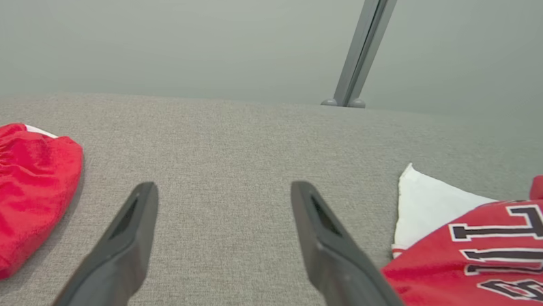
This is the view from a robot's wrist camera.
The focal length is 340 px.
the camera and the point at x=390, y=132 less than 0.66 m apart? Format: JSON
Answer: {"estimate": true}
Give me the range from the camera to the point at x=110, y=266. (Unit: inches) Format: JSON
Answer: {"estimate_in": 2.8}
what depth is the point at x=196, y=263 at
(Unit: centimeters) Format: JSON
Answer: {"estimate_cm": 23.2}
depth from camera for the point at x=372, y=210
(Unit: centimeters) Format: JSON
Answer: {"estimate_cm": 30.5}
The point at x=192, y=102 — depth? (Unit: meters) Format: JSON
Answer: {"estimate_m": 0.444}
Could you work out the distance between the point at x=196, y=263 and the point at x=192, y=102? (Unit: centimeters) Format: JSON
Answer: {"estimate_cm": 26.2}
